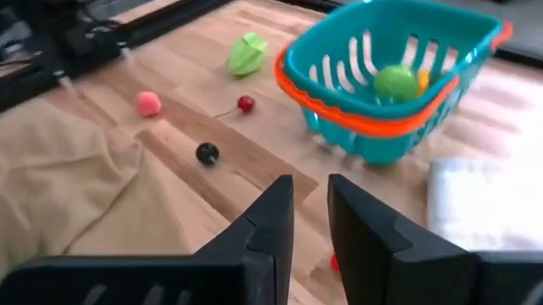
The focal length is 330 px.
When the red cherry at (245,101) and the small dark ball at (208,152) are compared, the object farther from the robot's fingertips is the red cherry.
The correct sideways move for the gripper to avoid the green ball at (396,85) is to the left.
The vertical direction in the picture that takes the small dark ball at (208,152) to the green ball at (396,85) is up.
